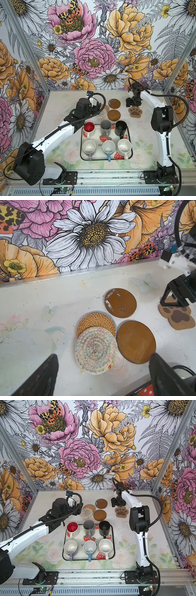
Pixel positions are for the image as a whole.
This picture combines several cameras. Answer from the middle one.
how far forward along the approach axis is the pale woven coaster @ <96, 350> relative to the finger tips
153mm
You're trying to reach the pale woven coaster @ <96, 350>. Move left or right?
left
